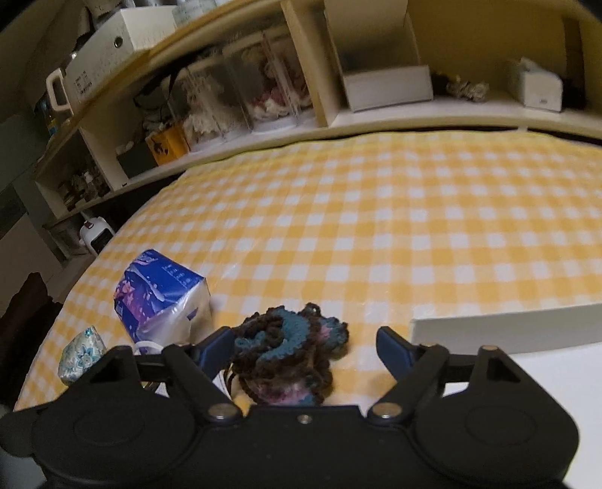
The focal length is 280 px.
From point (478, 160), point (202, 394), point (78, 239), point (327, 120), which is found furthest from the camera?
point (78, 239)

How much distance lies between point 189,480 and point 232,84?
68.8 centimetres

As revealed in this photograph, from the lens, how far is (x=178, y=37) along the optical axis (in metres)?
0.35

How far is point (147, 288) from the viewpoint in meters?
0.23

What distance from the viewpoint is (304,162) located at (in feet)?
1.36

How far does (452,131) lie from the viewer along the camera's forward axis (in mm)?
364

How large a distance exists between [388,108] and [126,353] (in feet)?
1.75

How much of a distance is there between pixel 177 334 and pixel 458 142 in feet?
1.41

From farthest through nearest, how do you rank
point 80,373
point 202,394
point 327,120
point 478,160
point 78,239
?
point 78,239 > point 327,120 > point 478,160 > point 80,373 > point 202,394

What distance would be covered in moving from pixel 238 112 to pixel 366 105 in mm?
307

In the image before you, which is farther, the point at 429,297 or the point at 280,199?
the point at 280,199

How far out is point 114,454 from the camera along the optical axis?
0.04 meters

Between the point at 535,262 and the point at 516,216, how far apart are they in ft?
0.21

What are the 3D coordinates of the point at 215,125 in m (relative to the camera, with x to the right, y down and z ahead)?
(-0.210, -0.311, 0.569)

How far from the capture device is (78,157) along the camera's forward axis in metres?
0.93

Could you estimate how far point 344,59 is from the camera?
0.48 metres

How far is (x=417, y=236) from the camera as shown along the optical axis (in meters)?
0.26

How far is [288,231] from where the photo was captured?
0.31 meters

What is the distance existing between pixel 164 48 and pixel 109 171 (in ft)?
1.56

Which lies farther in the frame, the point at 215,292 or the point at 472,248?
the point at 215,292

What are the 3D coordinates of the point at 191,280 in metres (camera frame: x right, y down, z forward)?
(-0.104, 0.019, 0.238)

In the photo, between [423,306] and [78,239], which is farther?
[78,239]

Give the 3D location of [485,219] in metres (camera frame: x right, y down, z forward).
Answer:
(0.182, -0.041, 0.241)
